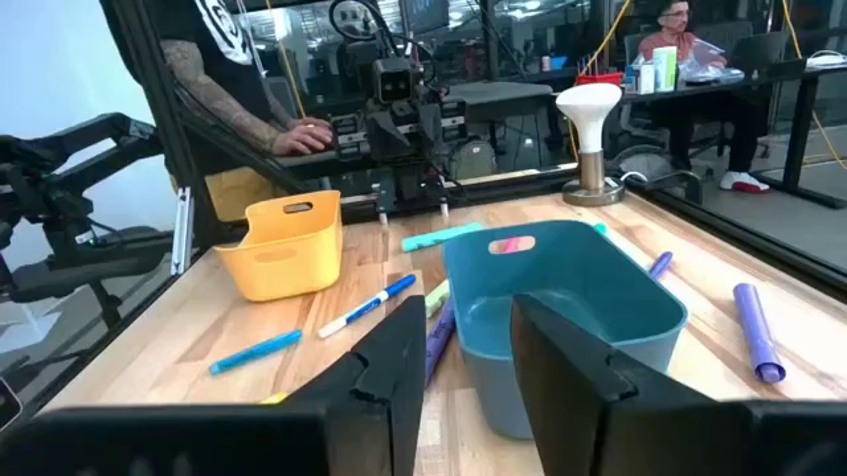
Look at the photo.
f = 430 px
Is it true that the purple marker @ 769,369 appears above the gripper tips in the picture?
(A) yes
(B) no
B
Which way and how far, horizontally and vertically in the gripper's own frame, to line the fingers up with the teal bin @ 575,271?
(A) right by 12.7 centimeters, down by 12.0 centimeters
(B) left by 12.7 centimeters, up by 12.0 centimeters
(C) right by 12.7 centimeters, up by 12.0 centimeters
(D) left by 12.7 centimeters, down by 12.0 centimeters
A
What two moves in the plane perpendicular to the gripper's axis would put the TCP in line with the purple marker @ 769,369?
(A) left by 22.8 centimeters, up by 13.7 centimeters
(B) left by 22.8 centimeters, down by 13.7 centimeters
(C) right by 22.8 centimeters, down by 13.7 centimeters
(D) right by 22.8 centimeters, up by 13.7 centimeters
C
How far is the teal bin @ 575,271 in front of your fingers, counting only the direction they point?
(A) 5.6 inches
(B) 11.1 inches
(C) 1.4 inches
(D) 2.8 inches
B
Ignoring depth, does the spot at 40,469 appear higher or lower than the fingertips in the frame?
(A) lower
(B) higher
A
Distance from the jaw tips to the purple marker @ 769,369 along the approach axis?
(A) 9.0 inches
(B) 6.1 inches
B
